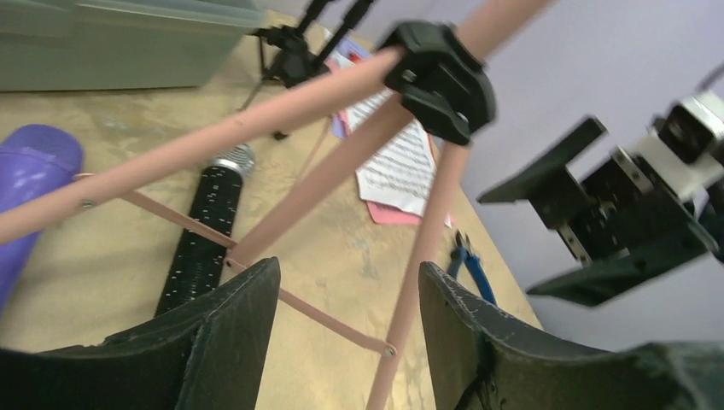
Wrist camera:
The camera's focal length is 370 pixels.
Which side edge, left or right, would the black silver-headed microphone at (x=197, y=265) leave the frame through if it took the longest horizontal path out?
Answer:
Right
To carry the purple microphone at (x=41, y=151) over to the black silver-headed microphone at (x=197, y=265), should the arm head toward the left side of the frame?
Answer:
No
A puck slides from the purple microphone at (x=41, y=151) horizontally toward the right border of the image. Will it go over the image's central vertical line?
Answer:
Yes
